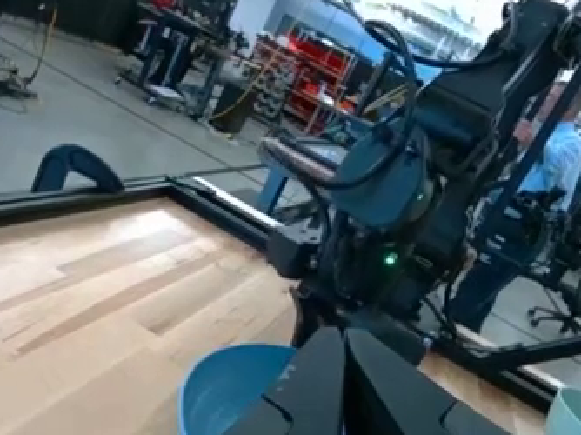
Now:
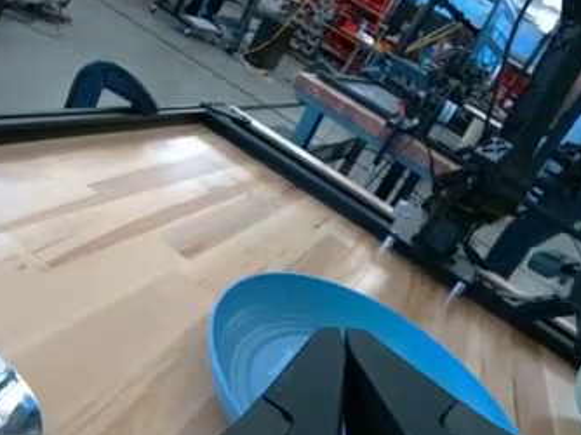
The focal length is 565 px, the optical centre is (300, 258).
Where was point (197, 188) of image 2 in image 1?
[164, 263]
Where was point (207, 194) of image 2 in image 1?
[175, 267]
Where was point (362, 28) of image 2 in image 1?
[322, 90]
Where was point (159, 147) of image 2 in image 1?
[126, 223]
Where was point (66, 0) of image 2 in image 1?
[32, 76]
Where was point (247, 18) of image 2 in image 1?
[210, 85]
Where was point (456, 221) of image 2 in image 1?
[417, 277]
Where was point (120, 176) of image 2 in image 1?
[89, 256]
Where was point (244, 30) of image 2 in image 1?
[207, 96]
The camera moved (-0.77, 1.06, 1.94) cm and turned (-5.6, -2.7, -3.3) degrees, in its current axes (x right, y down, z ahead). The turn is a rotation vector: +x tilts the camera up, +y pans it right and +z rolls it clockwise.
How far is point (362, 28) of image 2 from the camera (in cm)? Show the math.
In image 1: (322, 90)
Lens distortion: small
Corrected for the turn = (322, 90) rotated by (5.6, 2.7, 3.3) degrees = (362, 30)
Disparity in y = 30 - 28 = 2 px, too small to triangulate
Estimated depth ≈ 432.6 cm
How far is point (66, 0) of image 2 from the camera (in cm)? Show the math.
In image 1: (32, 76)
Lens distortion: small
Corrected for the turn = (32, 76) rotated by (5.6, 2.7, 3.3) degrees = (67, 3)
Disparity in y = 3 - 0 = 3 px, too small to triangulate
Estimated depth ≈ 432.0 cm
